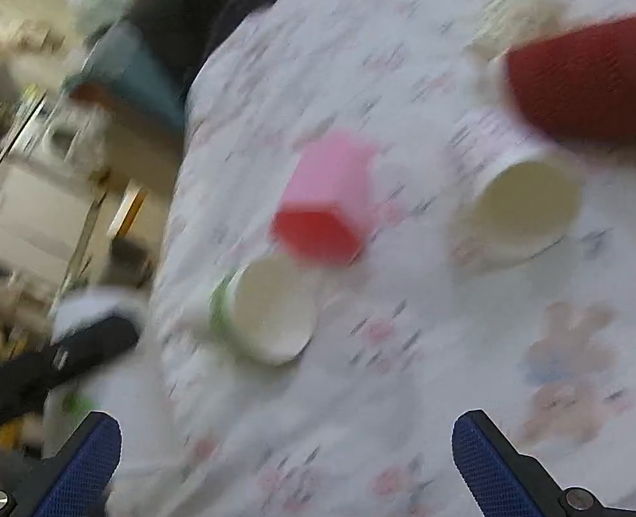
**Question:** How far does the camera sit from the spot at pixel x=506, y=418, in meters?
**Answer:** 0.180 meters

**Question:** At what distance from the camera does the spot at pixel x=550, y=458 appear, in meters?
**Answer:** 0.153 meters

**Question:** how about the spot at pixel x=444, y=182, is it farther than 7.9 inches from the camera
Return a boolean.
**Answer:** true

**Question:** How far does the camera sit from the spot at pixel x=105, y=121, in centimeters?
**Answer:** 79.4 centimeters

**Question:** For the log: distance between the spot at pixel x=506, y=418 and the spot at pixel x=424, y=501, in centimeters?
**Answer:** 6.1 centimeters

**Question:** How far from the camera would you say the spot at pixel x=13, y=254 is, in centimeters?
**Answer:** 192.1 centimeters

